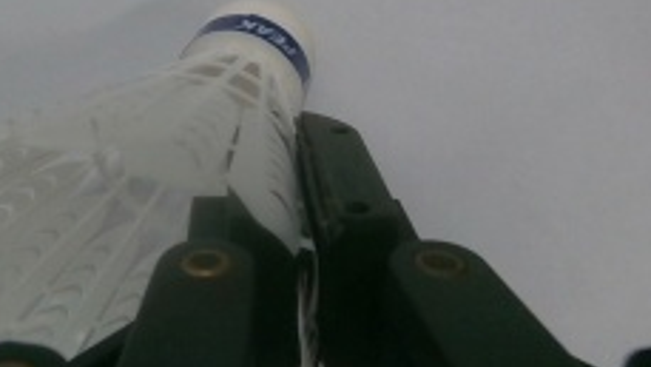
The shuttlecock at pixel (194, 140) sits 9.9 centimeters from the camera.
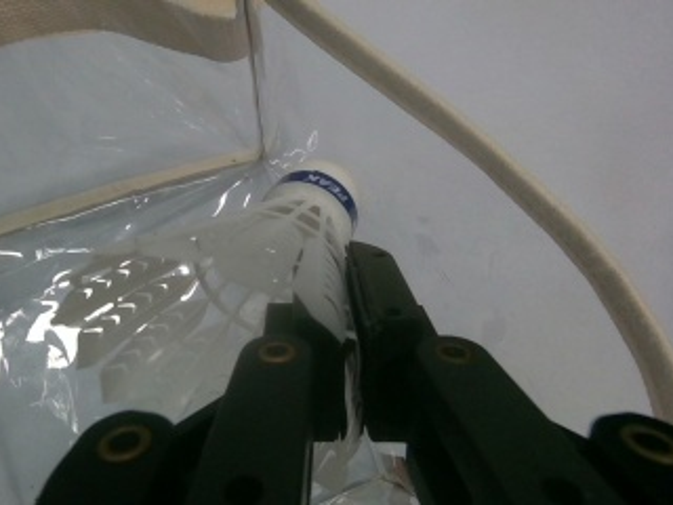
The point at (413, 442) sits 7.6 centimeters from the camera.
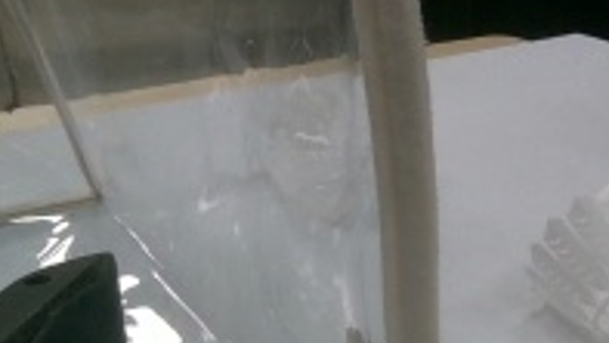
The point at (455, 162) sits 39.1 centimeters from the camera.
